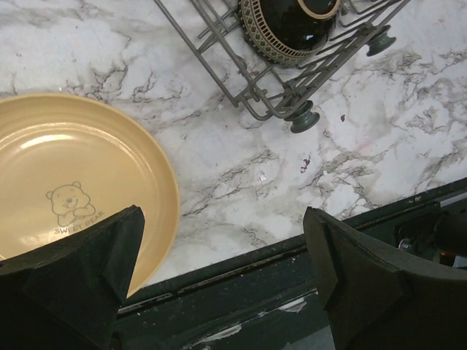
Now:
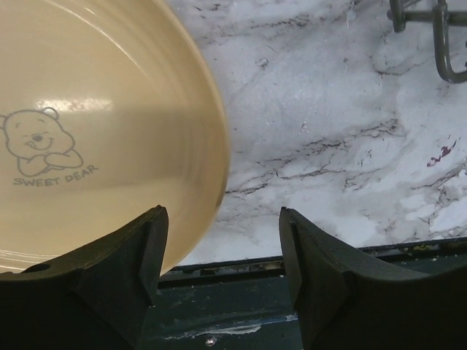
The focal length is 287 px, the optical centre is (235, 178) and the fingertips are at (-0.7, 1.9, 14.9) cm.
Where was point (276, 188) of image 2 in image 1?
[214, 206]
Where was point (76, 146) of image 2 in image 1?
[91, 201]
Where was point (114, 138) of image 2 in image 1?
[112, 192]
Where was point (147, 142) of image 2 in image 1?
[131, 191]
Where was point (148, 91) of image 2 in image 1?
[128, 162]
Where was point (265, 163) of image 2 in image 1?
[202, 191]
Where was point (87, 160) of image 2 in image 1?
[98, 209]
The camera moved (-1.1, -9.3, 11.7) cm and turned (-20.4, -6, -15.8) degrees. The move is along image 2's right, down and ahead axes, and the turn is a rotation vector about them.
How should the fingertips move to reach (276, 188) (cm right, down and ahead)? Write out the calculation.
In image 1: (214, 206)
Lens distortion: small
Corrected for the turn = (214, 206) rotated by (20.4, 6, 15.8) degrees = (251, 100)
Parallax in y = 100 - 188 = -88 px
Pixels from centre = 100 - 178 = -78 px
Depth = (focal length × move down - pixels from centre × move ahead) / parallax = (287 × (-9.3) - (-78) × 11.7) / (-88) = (-2669.1 - (-912.6)) / (-88) = -1756.5 / (-88) = 20.0 cm
Right of the camera = (x - centre x) × depth / focal length = (276 - 235) × 20.0 / 287 = 2.9 cm
Down from the camera = (y - centre y) × depth / focal length = (188 - 178) × 20.0 / 287 = 0.7 cm
From the fingertips = (right, down, depth) - fingertips = (2.9, 0.7, 20.0) - (-0.7, 1.9, 14.9) = (3.6, -1.2, 5.1) cm
Between the fingers? no
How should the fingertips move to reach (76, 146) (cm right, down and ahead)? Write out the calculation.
In image 1: (91, 201)
Lens distortion: small
Corrected for the turn = (91, 201) rotated by (20.4, 6, 15.8) degrees = (133, 62)
Parallax in y = 62 - 146 = -84 px
Pixels from centre = 62 - 178 = -116 px
Depth = (focal length × move down - pixels from centre × move ahead) / parallax = (287 × (-9.3) - (-116) × 11.7) / (-84) = (-2669.1 - (-1357.2)) / (-84) = -1311.9 / (-84) = 15.6 cm
Right of the camera = (x - centre x) × depth / focal length = (76 - 235) × 15.6 / 287 = -8.6 cm
Down from the camera = (y - centre y) × depth / focal length = (146 - 178) × 15.6 / 287 = -1.7 cm
From the fingertips = (right, down, depth) - fingertips = (-8.6, -1.7, 15.6) - (-0.7, 1.9, 14.9) = (-7.9, -3.6, 0.7) cm
Between the fingers? no
